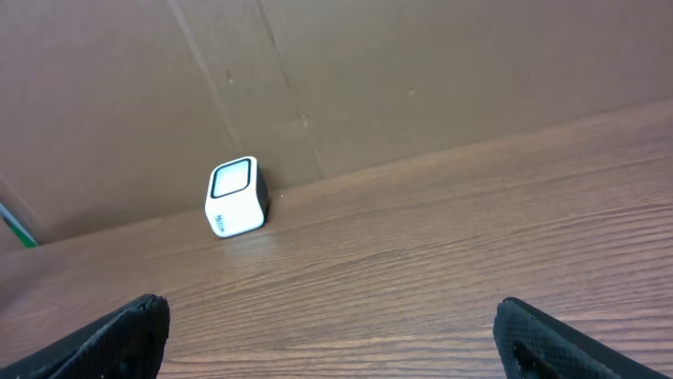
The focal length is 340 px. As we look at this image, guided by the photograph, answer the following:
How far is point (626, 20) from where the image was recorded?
47.0cm

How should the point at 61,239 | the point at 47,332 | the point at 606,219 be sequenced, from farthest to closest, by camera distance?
the point at 61,239, the point at 47,332, the point at 606,219

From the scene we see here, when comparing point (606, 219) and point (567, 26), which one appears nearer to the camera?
point (606, 219)

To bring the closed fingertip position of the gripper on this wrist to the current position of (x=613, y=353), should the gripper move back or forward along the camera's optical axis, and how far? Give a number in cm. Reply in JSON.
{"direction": "back", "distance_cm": 3.2}

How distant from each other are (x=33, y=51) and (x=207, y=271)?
1.795 feet

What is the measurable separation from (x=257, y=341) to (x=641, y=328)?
0.318 meters

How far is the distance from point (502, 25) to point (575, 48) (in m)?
0.113

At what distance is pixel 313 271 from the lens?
41.8 centimetres

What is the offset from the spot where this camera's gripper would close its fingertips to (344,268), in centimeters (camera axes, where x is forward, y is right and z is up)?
(30.7, 1.3, -6.0)

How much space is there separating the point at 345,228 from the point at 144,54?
1.551 ft

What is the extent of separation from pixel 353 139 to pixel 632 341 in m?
0.461

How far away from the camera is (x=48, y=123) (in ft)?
2.304

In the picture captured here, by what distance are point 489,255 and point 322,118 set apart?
369 mm

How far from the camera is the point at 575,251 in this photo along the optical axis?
1.041ft

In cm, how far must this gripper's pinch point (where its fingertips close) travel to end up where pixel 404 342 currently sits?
22.6

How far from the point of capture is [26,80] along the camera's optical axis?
0.661m

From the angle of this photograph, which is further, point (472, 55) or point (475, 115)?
point (475, 115)

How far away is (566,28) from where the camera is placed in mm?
485

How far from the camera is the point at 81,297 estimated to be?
544 millimetres

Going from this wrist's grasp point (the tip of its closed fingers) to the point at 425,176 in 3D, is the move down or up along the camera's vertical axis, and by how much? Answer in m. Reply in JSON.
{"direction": "up", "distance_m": 0.053}

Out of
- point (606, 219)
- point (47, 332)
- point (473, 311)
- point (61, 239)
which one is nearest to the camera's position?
point (473, 311)

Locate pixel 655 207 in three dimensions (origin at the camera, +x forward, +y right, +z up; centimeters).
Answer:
(33.3, 31.7, -1.9)

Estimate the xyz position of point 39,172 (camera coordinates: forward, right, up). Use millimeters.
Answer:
(771, -671, 36)

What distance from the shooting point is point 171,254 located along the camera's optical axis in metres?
0.578

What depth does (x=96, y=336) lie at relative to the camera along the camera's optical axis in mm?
68

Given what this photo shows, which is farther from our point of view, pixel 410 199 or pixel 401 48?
pixel 401 48

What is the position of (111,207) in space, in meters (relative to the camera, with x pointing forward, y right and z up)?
(0.791, -0.517, -0.046)
